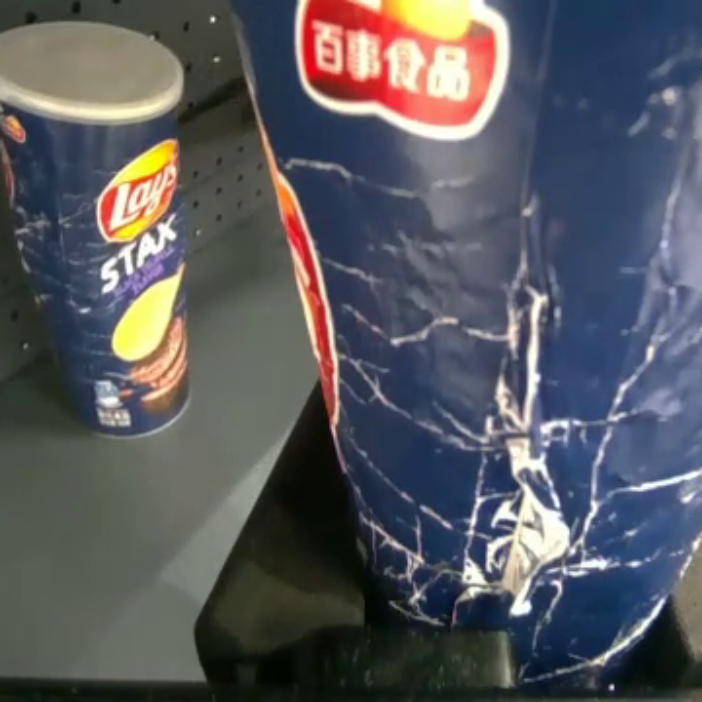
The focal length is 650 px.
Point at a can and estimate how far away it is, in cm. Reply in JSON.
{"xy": [82, 78], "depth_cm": 23.6}
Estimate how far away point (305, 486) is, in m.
0.085
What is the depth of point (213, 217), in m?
0.505
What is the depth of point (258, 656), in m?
0.067
